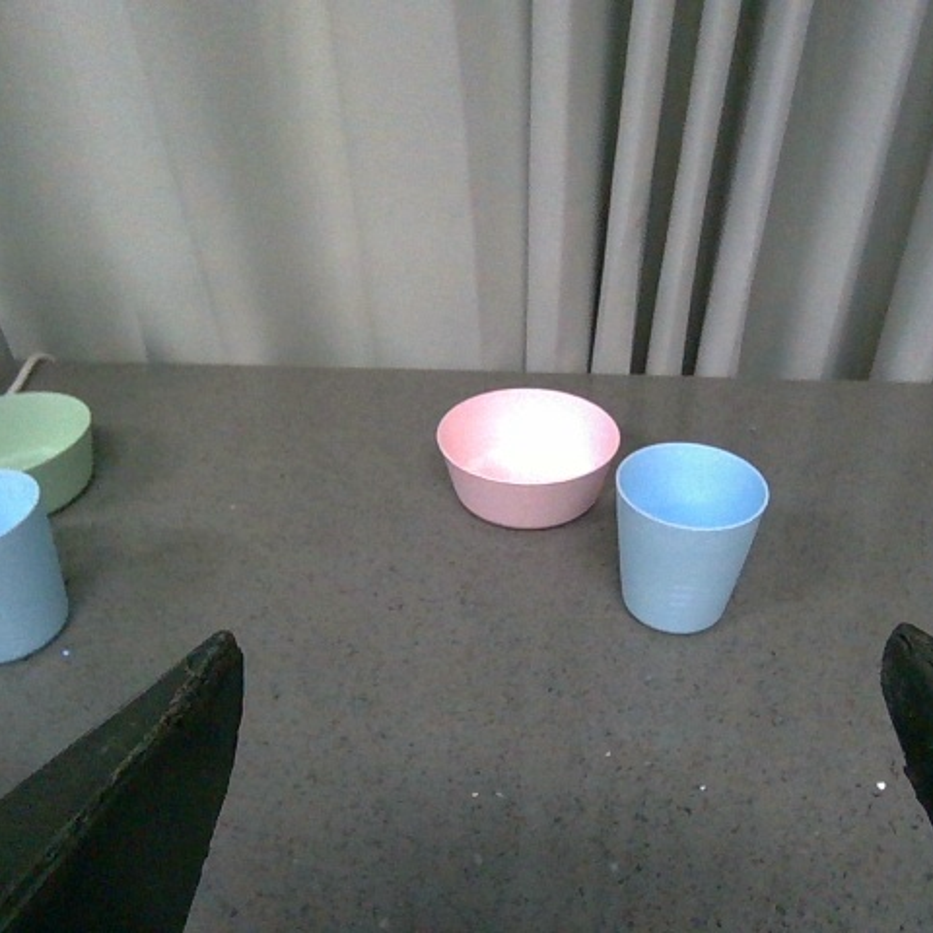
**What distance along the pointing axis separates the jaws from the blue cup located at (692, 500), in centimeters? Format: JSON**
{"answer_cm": 29.4}

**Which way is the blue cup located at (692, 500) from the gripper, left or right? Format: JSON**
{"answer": "right"}

